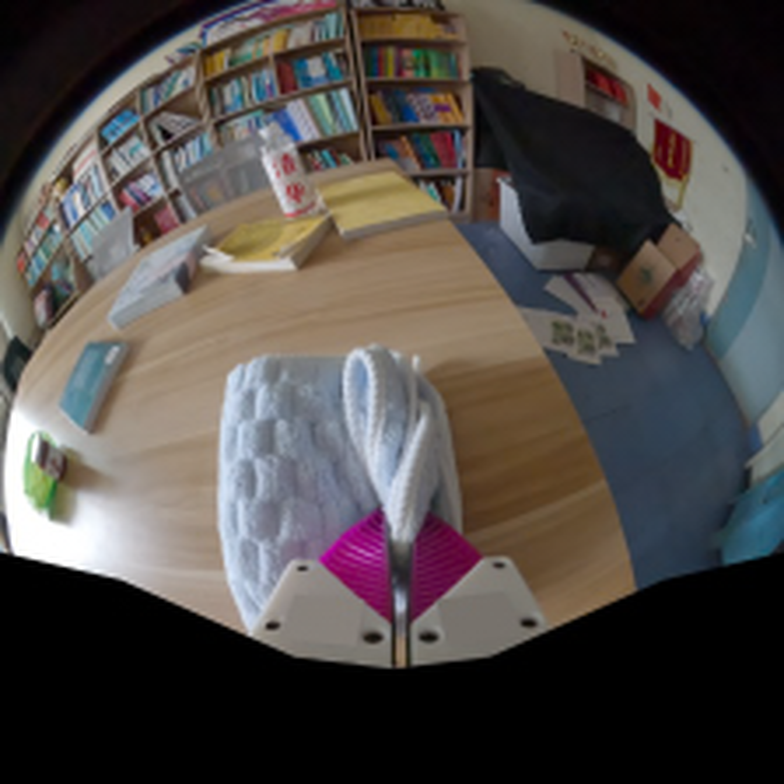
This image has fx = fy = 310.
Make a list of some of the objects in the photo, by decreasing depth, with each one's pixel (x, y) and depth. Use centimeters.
1. white paper sheet: [558, 285]; 140.3 cm
2. cardboard box: [540, 253]; 138.0 cm
3. wooden bookshelf: [351, 145]; 134.6 cm
4. yellow book: [376, 204]; 47.0 cm
5. yellow book: [281, 243]; 41.8 cm
6. thick grey book: [166, 274]; 40.4 cm
7. white bottle: [281, 159]; 36.7 cm

